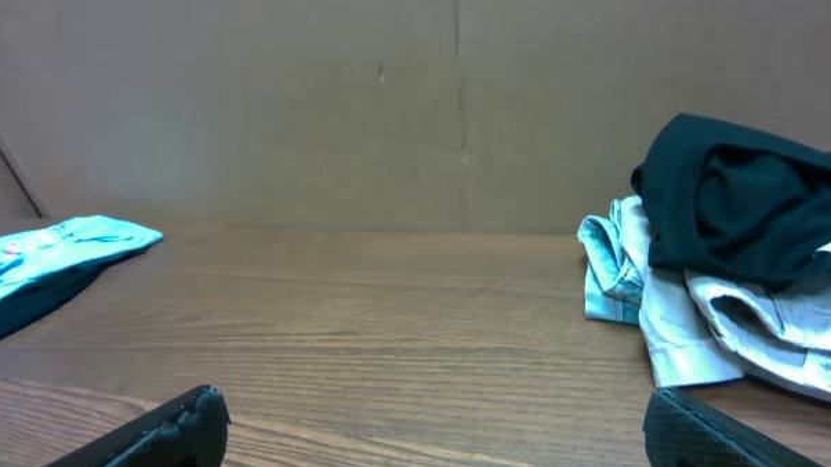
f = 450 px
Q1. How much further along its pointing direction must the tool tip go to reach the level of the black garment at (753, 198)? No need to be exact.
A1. 25 centimetres

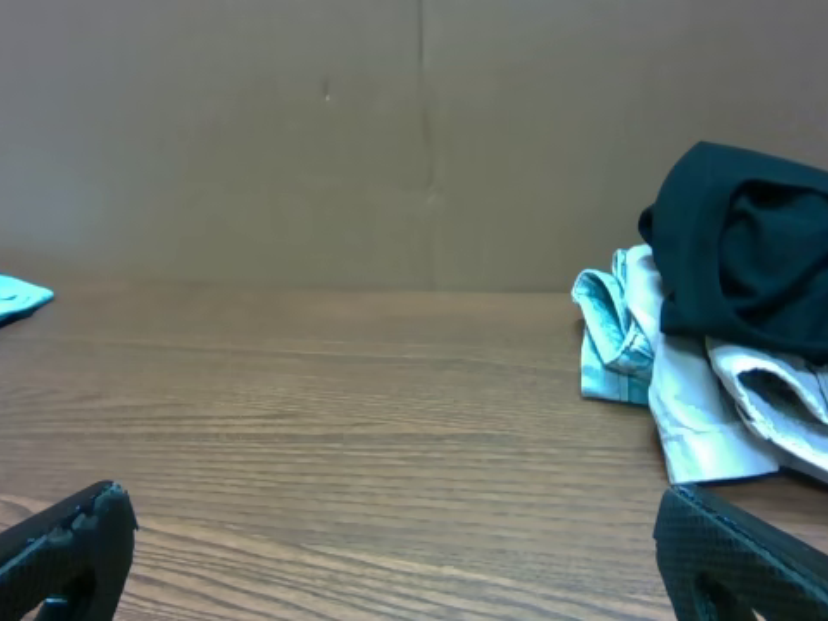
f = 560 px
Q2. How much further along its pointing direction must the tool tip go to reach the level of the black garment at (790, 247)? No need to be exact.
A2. 25 centimetres

